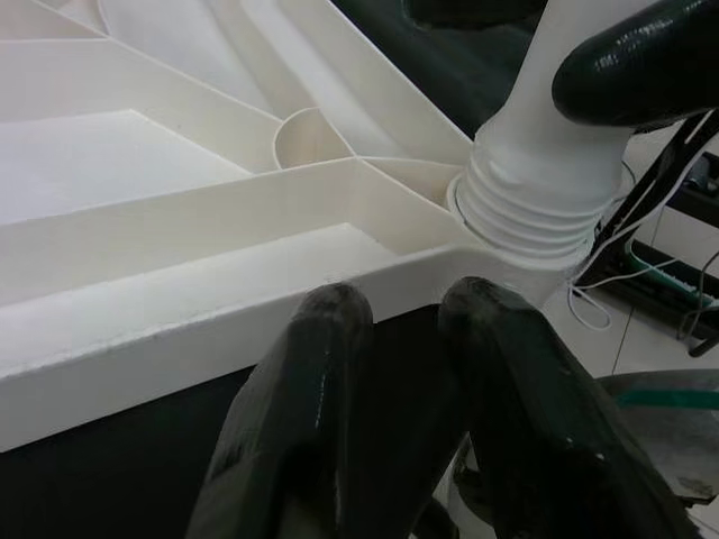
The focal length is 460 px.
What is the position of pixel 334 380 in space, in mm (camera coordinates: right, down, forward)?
(-4, 16, 65)

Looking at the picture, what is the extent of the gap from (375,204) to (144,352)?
3.61 inches

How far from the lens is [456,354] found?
0.09 meters

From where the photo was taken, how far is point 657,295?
94.8 cm

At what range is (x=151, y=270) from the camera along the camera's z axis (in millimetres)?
144

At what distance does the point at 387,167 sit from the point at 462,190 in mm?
35

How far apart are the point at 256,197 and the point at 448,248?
2.50 inches

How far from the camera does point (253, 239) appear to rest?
0.16 meters

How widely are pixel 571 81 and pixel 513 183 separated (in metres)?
0.04

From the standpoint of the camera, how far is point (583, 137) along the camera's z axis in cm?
12.2

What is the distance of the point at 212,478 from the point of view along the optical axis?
6.1cm

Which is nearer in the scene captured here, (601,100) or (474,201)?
(601,100)

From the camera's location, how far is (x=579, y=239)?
148 mm

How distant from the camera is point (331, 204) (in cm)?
16.6

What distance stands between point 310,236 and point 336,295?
0.267ft

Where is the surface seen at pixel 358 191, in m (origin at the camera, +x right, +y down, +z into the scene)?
(-0.002, -0.028, 0.165)

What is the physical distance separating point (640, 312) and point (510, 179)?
99.3cm

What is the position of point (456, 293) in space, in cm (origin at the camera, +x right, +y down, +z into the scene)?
(1.9, 0.5, 9.4)

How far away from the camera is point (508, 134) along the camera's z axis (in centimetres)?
13.3

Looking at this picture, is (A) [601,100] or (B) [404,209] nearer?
(A) [601,100]
